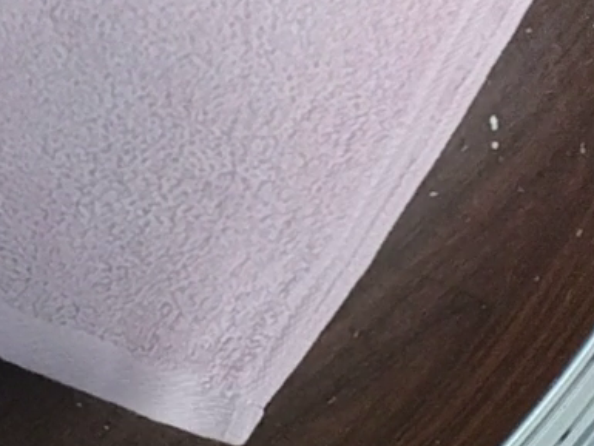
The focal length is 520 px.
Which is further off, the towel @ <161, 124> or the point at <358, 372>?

point at <358, 372>

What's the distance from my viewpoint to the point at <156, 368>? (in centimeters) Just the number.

13.1

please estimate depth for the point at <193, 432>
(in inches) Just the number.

5.6

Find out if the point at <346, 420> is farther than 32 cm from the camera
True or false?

False.

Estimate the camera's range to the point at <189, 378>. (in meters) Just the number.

0.136

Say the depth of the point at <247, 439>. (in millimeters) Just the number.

150

